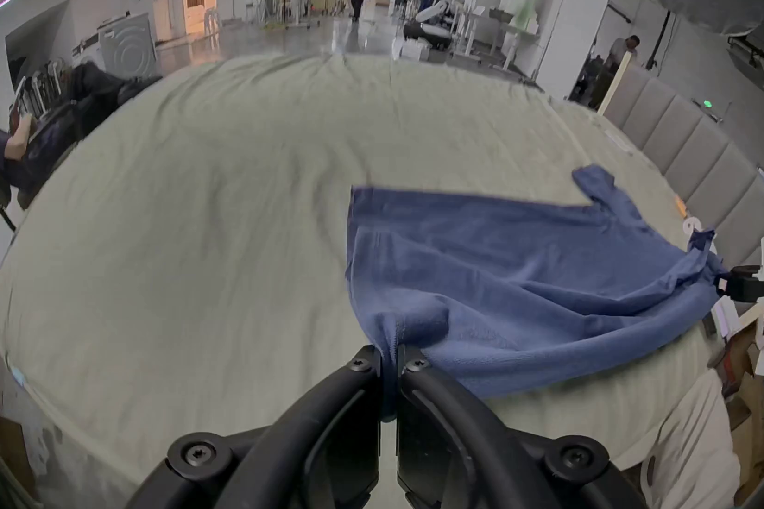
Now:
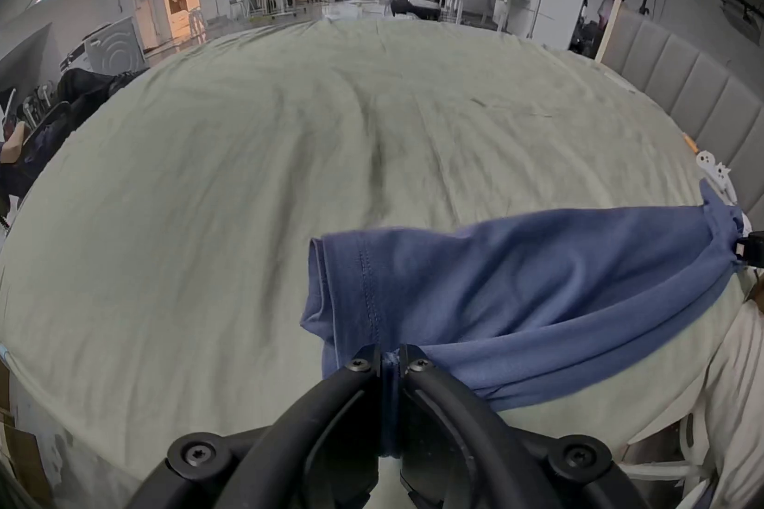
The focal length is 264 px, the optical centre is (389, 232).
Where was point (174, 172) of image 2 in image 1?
[196, 250]
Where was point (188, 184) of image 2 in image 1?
[213, 269]
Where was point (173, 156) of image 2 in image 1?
[192, 227]
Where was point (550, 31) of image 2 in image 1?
[556, 70]
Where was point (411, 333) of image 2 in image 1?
hidden
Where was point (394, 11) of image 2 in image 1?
[406, 35]
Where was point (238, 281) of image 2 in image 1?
[272, 378]
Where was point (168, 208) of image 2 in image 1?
[196, 292]
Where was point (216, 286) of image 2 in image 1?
[254, 380]
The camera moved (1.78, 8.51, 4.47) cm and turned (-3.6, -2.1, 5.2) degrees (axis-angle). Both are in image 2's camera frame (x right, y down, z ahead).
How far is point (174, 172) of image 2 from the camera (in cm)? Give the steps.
Same point in image 1: (196, 250)
Lens distortion: too large to triangulate
Depth ≈ 21.0 cm
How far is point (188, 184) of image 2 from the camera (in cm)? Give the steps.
Same point in image 1: (213, 269)
Lens distortion: too large to triangulate
Depth ≈ 20.0 cm
